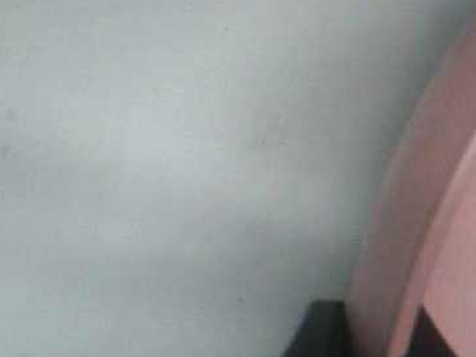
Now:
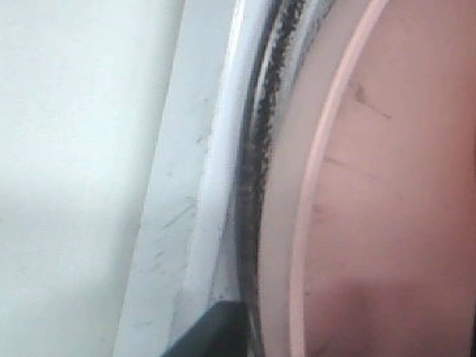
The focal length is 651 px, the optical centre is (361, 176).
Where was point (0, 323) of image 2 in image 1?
[317, 217]
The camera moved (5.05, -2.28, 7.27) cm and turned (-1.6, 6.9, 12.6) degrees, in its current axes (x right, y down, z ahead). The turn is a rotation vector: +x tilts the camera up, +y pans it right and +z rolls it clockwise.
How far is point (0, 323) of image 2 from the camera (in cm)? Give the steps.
Same point in image 1: (317, 217)
Lens distortion: too large to triangulate
Depth ~ 17.1 cm
